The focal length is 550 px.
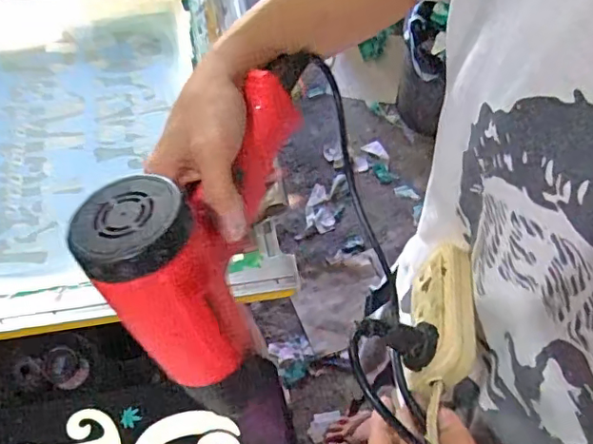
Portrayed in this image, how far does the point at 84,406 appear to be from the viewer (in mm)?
548

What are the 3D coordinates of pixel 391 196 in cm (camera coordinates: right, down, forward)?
(30.1, -8.1, 173.5)

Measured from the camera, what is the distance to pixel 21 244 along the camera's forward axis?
62.4 cm

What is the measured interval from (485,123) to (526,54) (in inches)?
2.23

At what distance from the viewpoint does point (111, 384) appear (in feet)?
1.82

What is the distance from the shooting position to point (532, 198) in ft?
0.98

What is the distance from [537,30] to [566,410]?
8.65 inches

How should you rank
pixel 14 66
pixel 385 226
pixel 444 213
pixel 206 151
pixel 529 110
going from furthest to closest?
pixel 385 226 → pixel 14 66 → pixel 444 213 → pixel 206 151 → pixel 529 110

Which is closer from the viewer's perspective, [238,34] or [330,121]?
[238,34]

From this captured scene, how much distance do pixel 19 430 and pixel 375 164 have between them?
56.94 inches

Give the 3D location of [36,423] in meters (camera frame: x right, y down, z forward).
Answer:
(-0.259, 0.201, 0.541)

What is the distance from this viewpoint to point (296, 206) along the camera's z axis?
1.69 m

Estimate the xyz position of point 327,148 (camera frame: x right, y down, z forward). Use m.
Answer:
(0.101, -0.235, 1.760)

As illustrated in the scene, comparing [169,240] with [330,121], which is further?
[330,121]

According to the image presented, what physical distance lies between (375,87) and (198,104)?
5.373 ft

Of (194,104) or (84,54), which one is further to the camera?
(84,54)

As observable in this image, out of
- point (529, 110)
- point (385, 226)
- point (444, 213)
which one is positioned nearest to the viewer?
point (529, 110)

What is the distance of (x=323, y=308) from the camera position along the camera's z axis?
150.4 centimetres

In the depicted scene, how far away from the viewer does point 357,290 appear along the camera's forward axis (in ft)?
5.03

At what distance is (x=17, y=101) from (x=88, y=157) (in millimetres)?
141

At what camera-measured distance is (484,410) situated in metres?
0.42

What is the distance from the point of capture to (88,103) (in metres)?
0.73

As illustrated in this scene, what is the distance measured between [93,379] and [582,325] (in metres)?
0.46
